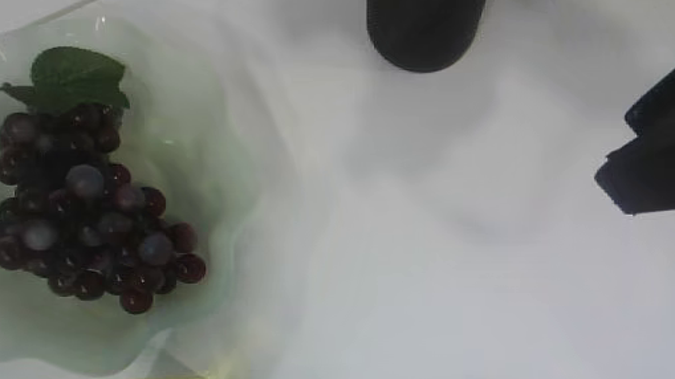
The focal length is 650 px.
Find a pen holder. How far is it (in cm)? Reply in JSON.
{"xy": [421, 25], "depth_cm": 41.0}
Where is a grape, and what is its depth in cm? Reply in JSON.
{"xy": [84, 179], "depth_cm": 36.0}
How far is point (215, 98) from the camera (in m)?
0.414
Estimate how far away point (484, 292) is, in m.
0.442
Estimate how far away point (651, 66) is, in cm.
47.4
